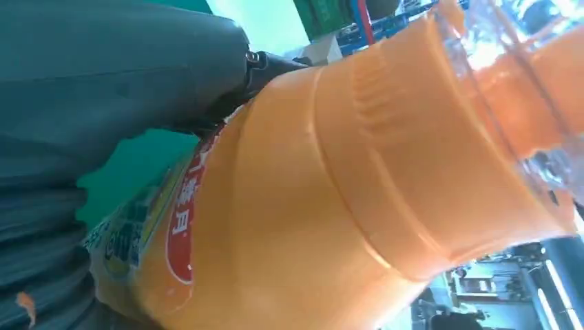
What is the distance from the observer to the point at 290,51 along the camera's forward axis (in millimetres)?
992

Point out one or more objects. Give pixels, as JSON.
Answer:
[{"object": "bottle", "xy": [330, 192]}]

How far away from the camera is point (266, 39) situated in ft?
2.766

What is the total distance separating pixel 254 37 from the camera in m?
0.772
